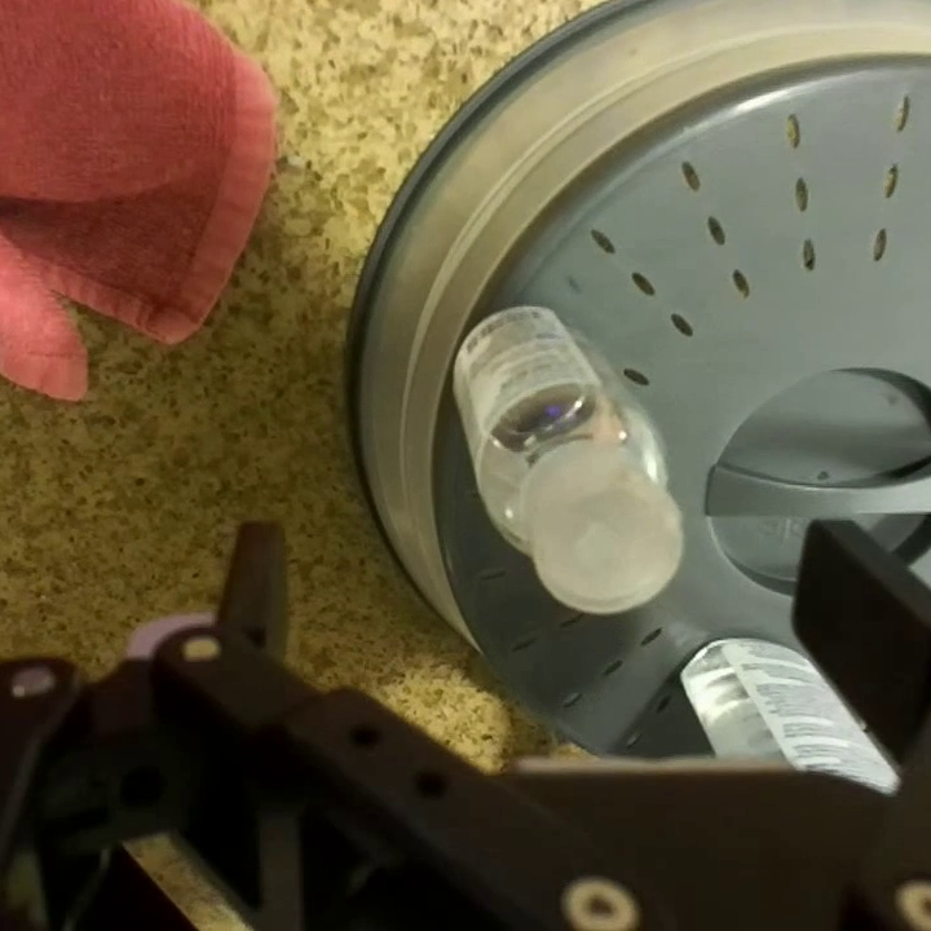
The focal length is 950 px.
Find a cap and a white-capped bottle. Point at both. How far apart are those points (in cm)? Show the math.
Cap: at (604, 519), depth ≈ 15.0 cm
White-capped bottle: at (557, 428), depth ≈ 16.8 cm
Gap in the image plane ≈ 1.6 cm
Depth gap = 16.8 − 15.0 = 1.8 cm
Straight-line distance = √(gap in the image plane² + depth gap²) = √(1.6² + 1.8²) = 2.4 cm
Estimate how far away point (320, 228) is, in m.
0.307
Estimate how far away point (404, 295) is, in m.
0.289
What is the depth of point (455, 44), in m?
0.287
